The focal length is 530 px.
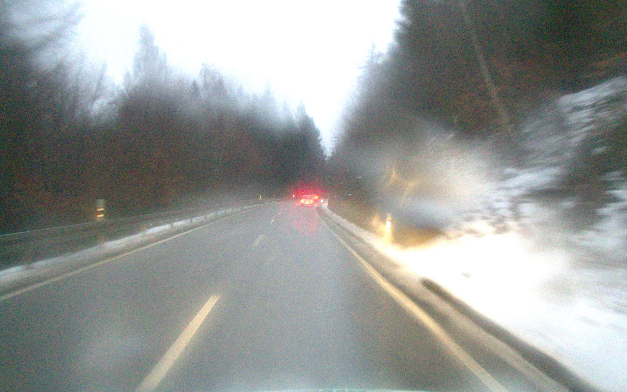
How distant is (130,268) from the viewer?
11.0 m

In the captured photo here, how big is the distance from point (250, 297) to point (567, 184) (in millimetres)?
6764

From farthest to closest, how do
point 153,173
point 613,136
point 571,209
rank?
point 153,173 > point 613,136 > point 571,209

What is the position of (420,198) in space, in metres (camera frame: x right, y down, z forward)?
(2.99, 0.07, 14.78)

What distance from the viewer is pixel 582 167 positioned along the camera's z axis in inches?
431

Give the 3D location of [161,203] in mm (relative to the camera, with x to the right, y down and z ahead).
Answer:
(-9974, 469, 34998)

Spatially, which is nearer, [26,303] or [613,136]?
[26,303]

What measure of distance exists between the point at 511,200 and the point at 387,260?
330cm

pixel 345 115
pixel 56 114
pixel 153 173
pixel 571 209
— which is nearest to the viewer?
pixel 571 209

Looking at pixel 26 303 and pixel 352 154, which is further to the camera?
pixel 352 154

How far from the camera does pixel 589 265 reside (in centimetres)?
839

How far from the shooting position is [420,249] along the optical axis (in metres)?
13.4

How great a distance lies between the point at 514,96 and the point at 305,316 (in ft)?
44.1

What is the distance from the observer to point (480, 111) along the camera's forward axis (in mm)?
19036

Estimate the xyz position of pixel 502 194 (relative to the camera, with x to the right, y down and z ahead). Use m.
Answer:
(4.68, -0.04, 13.14)

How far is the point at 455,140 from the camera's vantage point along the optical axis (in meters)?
28.0

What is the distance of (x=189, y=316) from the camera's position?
6.74 meters

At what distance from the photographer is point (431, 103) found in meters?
32.5

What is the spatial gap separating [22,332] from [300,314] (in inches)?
127

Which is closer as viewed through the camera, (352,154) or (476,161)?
(476,161)

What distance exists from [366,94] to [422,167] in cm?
3262

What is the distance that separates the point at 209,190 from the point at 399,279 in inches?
1698

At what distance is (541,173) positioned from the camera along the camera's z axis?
1294 centimetres
